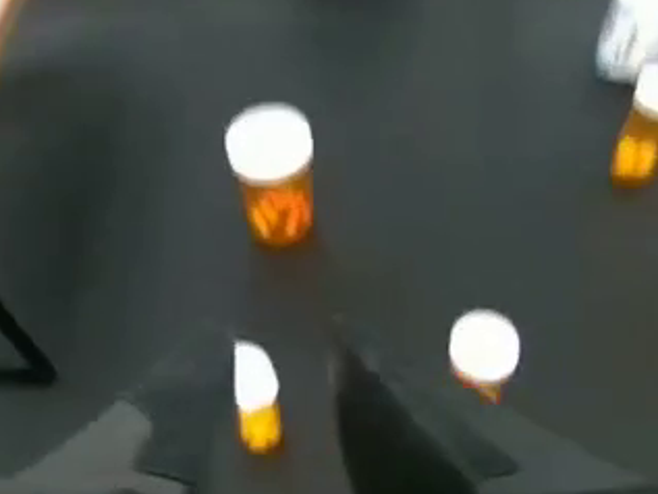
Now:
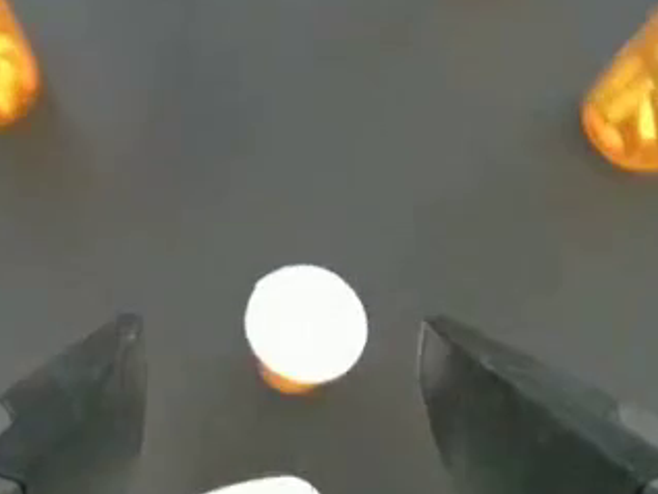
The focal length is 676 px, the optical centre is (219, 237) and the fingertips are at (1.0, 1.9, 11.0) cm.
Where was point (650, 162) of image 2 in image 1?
out of view
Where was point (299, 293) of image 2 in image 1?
[482, 329]
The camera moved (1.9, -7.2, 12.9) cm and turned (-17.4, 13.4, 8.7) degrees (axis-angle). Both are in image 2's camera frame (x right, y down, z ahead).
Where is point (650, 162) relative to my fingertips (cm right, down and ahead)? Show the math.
Match in image 1: out of view, so can't triangulate
Estimated depth ≈ 22.5 cm
Right of the camera ≈ 14.5 cm
Down from the camera ≈ -2.5 cm
From the fingertips = (right, down, depth) − fingertips = (14.5, -2.5, 22.5) − (1.0, 1.9, 11.0) = (13.5, -4.4, 11.5) cm
Is that point where the fingertips would close? no
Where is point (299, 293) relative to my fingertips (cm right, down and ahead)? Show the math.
Match in image 1: (482, 329)
Lens distortion: small
With the camera's turn undone = (482, 329) rotated by (17.4, -13.4, -8.7) degrees = (309, 95)
Parallax in y = 95 − 293 = -198 px
Pixels from centre = 95 − 237 = -142 px
Depth = (focal length × move down − pixels from centre × move ahead) ÷ parallax = (676 × (-7.2) − (-142) × 12.9) ÷ (-198) = (-4867.2 − (-1831.8)) ÷ (-198) = -3035.4 ÷ (-198) = 15.3 cm
Right of the camera = (x − centre x) × depth ÷ focal length = (299 − 219) × 15.3 ÷ 676 = 1.8 cm
Down from the camera = (y − centre y) × depth ÷ focal length = (293 − 237) × 15.3 ÷ 676 = 1.3 cm
From the fingertips = (right, down, depth) − fingertips = (1.8, 1.3, 15.3) − (1.0, 1.9, 11.0) = (0.8, -0.6, 4.3) cm
Is that point where the fingertips would close? no
